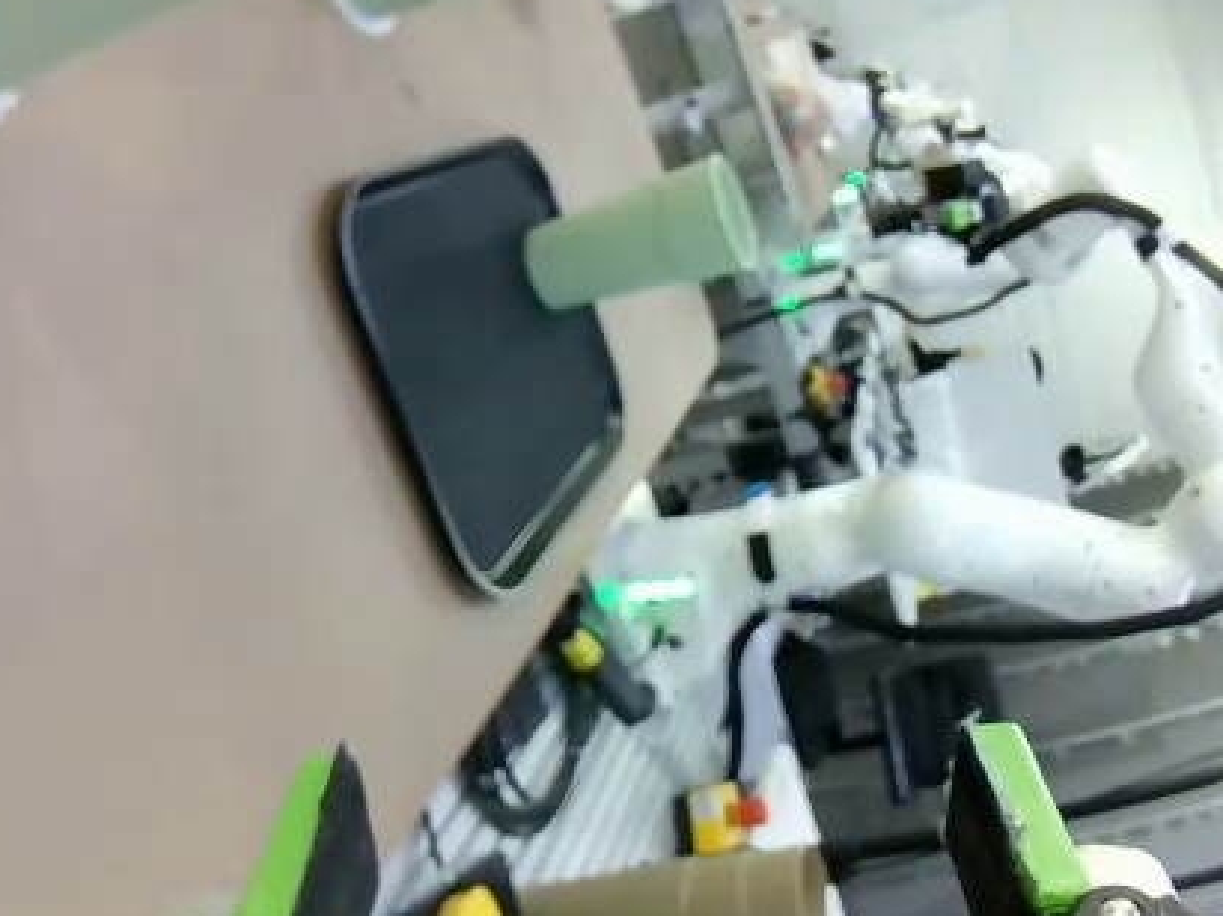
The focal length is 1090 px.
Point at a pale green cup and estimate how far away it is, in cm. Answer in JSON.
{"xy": [676, 230], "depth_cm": 76.2}
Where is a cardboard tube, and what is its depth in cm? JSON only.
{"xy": [742, 902], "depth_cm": 76.2}
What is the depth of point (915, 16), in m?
4.824
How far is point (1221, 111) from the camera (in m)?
4.135
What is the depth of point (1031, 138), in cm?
480.3
